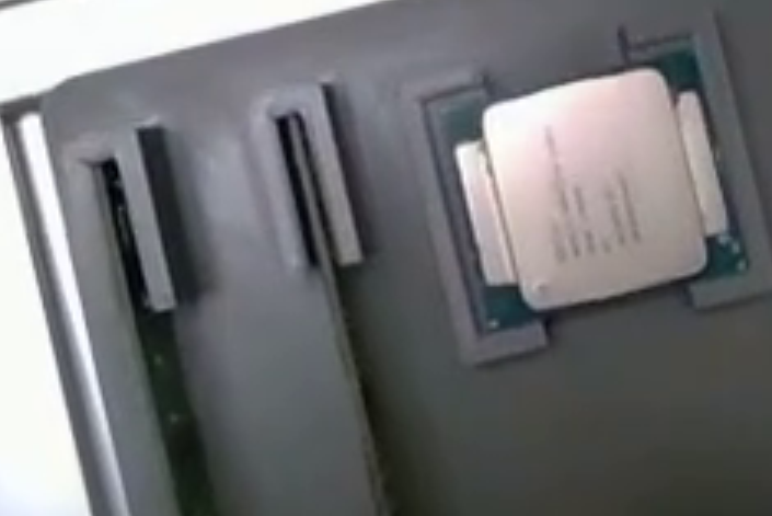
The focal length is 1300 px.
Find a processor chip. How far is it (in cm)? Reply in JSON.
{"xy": [586, 156], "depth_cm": 25.5}
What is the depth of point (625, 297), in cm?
26.7
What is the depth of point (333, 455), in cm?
26.5
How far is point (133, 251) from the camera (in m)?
0.249
